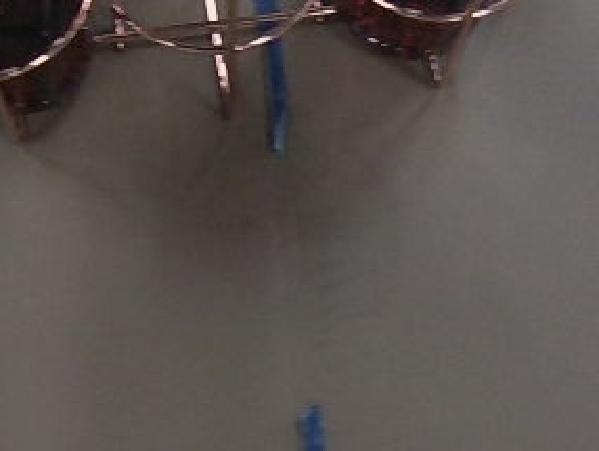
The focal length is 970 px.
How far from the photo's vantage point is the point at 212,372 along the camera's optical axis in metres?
0.372

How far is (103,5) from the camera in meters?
0.422

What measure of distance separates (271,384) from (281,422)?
1.5 centimetres

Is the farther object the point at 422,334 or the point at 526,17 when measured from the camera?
the point at 526,17

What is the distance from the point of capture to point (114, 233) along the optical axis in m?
0.389

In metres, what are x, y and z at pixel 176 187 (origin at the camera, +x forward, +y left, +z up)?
(0.397, 0.050, 0.015)

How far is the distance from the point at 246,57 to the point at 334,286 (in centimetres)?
10.8

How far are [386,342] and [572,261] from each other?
8.2cm

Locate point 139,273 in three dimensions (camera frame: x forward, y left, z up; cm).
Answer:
(38.4, 6.4, -1.9)

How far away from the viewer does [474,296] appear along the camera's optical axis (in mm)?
387

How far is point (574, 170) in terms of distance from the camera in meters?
0.408

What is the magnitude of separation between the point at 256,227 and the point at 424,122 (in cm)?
8.4

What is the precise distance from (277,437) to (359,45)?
0.171 metres

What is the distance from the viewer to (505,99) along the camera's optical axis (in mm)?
418

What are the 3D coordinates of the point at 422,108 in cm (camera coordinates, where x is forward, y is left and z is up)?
(41.5, -5.1, 4.9)

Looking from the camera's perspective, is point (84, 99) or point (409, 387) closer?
point (409, 387)

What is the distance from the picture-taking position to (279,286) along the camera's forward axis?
38.5 cm

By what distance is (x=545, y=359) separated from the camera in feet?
1.248

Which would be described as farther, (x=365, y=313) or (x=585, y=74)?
(x=585, y=74)

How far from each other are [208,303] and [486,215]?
0.118 m

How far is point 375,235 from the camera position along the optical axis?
394 millimetres
